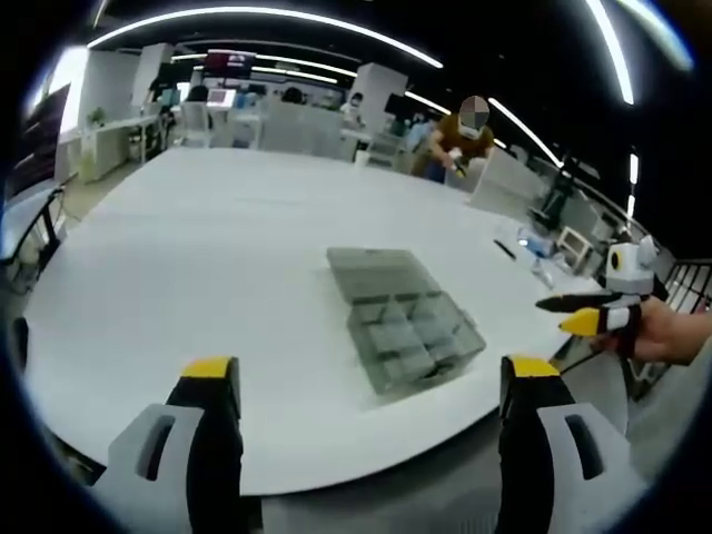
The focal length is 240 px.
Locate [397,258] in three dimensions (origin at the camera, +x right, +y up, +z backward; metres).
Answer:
(0.057, 0.001, -0.430)

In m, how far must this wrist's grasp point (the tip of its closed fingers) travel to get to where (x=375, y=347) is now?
0.18

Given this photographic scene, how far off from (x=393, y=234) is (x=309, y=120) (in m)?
0.97

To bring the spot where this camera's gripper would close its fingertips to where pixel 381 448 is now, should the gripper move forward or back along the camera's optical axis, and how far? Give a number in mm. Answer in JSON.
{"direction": "forward", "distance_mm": 56}

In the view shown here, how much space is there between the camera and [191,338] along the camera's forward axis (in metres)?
0.21

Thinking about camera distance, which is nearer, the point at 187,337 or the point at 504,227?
the point at 187,337

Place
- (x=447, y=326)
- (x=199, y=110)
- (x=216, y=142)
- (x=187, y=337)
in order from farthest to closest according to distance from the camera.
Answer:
(x=216, y=142) → (x=199, y=110) → (x=447, y=326) → (x=187, y=337)

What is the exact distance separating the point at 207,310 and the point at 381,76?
4.80m

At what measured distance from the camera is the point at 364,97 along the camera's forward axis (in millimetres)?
3628

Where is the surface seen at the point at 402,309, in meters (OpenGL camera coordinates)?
(0.052, -0.075, -0.340)

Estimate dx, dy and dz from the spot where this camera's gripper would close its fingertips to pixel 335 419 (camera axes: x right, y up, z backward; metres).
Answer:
(-0.029, -0.113, -0.073)

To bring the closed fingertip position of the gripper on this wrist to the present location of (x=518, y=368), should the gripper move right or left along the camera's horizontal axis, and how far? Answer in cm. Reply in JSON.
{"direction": "right", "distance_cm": 6.8}

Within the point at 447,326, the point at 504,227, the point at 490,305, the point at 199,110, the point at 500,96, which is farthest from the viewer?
the point at 500,96

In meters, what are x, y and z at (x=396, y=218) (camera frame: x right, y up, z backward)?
(0.088, 0.118, -0.683)

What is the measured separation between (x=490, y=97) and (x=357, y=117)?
8.750 ft

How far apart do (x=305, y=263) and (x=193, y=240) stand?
21.9 centimetres

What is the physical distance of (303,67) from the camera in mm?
3300

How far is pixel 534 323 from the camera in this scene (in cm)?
44.1

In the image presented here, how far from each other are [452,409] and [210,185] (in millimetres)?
739

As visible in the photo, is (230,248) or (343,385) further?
(230,248)

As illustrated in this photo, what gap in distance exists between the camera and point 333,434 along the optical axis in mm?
183

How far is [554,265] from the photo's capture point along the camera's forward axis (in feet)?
2.95

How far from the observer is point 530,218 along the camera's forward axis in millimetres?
1576

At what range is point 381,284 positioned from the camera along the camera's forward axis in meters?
0.36

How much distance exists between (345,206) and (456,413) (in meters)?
0.56

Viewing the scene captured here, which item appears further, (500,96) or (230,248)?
(500,96)

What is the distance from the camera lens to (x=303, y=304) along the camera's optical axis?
0.32 m
